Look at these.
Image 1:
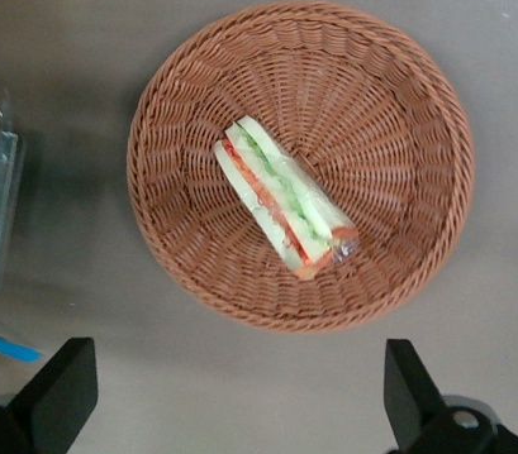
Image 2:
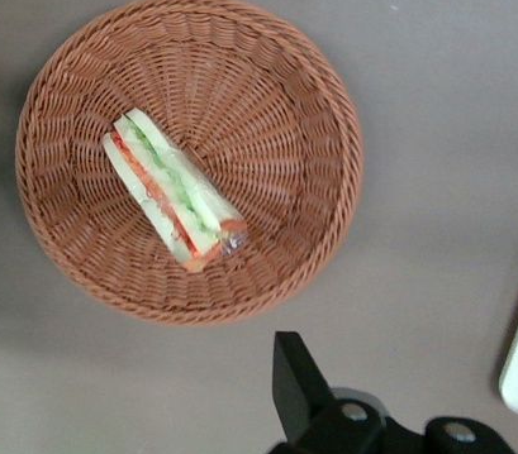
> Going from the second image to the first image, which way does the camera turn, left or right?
left
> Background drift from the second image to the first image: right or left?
right
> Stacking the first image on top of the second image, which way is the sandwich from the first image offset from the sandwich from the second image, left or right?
right
